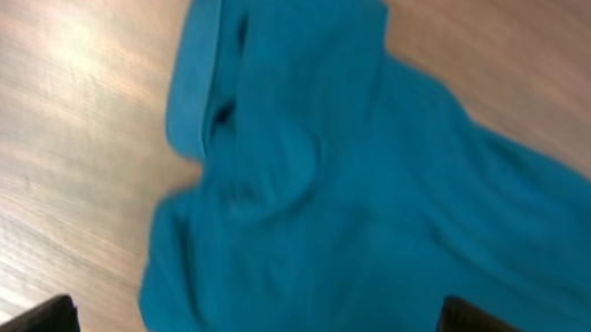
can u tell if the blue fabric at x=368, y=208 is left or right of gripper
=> Looks like right.
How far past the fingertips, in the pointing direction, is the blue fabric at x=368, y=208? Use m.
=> Roughly 0.246 m.
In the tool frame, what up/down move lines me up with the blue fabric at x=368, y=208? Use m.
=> It's 0.113 m down in the gripper's frame.
